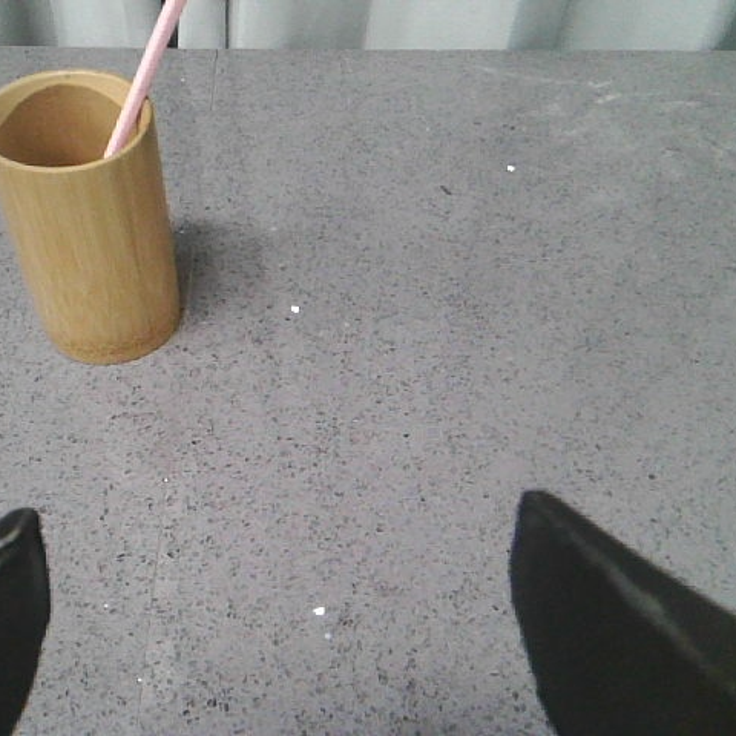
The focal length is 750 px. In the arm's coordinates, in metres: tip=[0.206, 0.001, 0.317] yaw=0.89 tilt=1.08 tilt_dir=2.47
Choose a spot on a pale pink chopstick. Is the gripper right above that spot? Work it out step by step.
Pale pink chopstick: at (143, 78)
Where the gripper would land: below the picture
Offset right in the picture ~ -0.061 m
Offset up in the picture ~ 0.260 m
Picture right, in the arm's axes = (cos(yaw), sin(yaw)) = (cos(0.89), sin(0.89)) = (0.629, 0.777)
Picture up, in the arm's axes = (-sin(yaw), cos(yaw)) = (-0.777, 0.629)
Move = offset right * picture right + offset up * picture up = -0.061 * (0.629, 0.777) + 0.260 * (-0.777, 0.629) = (-0.240, 0.116) m
Goal = tip + move = (0.206, 0.001) + (-0.240, 0.116) = (-0.034, 0.117) m
Length of the move = sqrt((-0.240)**2 + 0.116**2) = 0.267 m
Lined up (within 0.02 m)? 0.267 >= 0.02, so no
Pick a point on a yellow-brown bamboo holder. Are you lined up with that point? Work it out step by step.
Yellow-brown bamboo holder: at (83, 215)
Where the gripper would land: below the picture
Offset right in the picture ~ -0.088 m
Offset up in the picture ~ 0.207 m
Picture right, in the arm's axes = (cos(yaw), sin(yaw)) = (cos(0.89), sin(0.89)) = (0.629, 0.777)
Picture up, in the arm's axes = (-sin(yaw), cos(yaw)) = (-0.777, 0.629)
Move = offset right * picture right + offset up * picture up = -0.088 * (0.629, 0.777) + 0.207 * (-0.777, 0.629) = (-0.216, 0.062) m
Goal = tip + move = (0.206, 0.001) + (-0.216, 0.062) = (-0.010, 0.063) m
Length of the move = sqrt((-0.216)**2 + 0.062**2) = 0.225 m
Lined up (within 0.02 m)? 0.225 >= 0.02, so no
